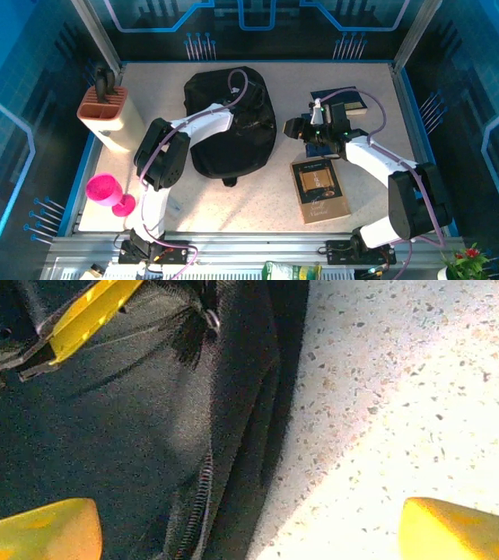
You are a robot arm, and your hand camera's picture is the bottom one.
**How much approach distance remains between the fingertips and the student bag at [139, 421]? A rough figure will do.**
15 cm

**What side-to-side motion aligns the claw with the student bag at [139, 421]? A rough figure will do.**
left by 6 cm

